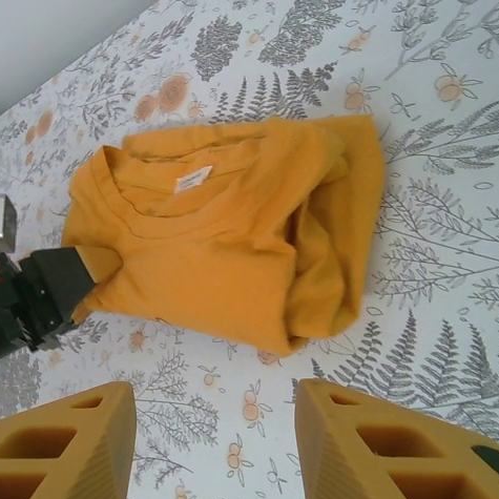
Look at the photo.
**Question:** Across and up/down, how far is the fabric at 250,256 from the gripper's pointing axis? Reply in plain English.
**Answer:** Aligning the claw with the fabric at 250,256 in the tool frame takes 0.020 m right and 0.035 m down.

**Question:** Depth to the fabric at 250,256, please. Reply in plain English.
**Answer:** The camera is separated from the fabric at 250,256 by 0.234 m.

